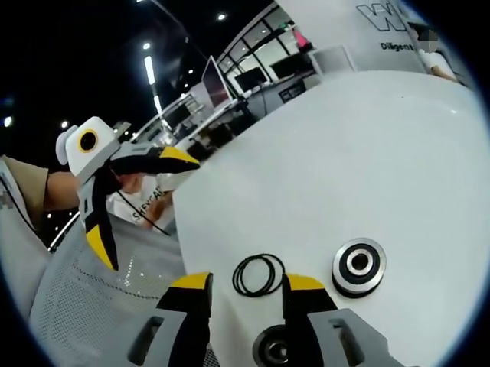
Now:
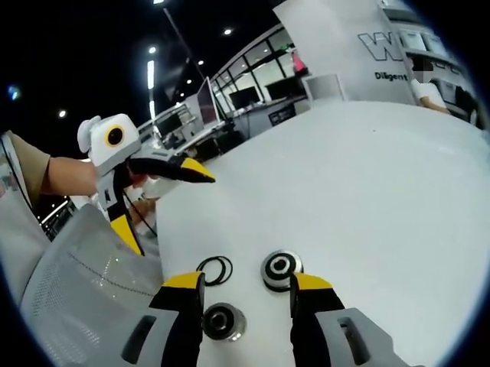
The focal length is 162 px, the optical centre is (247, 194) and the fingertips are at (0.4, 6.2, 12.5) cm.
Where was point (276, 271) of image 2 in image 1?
[354, 271]
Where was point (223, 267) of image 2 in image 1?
[270, 268]
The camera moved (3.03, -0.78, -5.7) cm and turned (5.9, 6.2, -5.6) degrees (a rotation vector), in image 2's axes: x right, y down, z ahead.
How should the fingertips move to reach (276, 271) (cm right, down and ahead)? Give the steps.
Same point in image 1: (354, 271)
Lens distortion: too large to triangulate
Estimated depth ~ 14.0 cm
Right of the camera ~ 2.7 cm
Down from the camera ~ 7.4 cm
From the fingertips = (right, down, depth) - fingertips = (2.7, 7.4, 14.0) - (0.4, 6.2, 12.5) = (2.3, 1.2, 1.5) cm
Between the fingers? maybe
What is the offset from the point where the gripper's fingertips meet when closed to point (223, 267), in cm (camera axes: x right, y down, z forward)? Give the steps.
Same point in image 1: (270, 268)
Lens distortion: small
Without the rotation = (270, 268) rotated by (-5.9, -6.2, 5.6) degrees = (245, 290)
Parallax in y = 290 - 267 = 23 px
Pixels from centre = 290 - 194 = 96 px
Depth = (focal length * move down - pixels from centre * move ahead) / parallax = (162 * (-0.78) - 96 * (-5.7)) / 23 = (-126.36 - (-547.2)) / 23 = 420.84 / 23 = 18.3 cm
Right of the camera ~ -2.9 cm
Down from the camera ~ 9.0 cm
From the fingertips = (right, down, depth) - fingertips = (-2.9, 9.0, 18.3) - (0.4, 6.2, 12.5) = (-3.3, 2.8, 5.8) cm
Between the fingers? no
